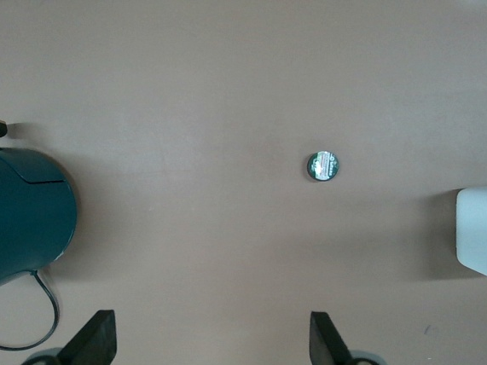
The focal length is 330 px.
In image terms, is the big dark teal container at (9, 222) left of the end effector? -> yes
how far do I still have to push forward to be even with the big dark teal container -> 27.9 centimetres or so.
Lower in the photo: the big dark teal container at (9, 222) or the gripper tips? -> The gripper tips are lower in the photo.
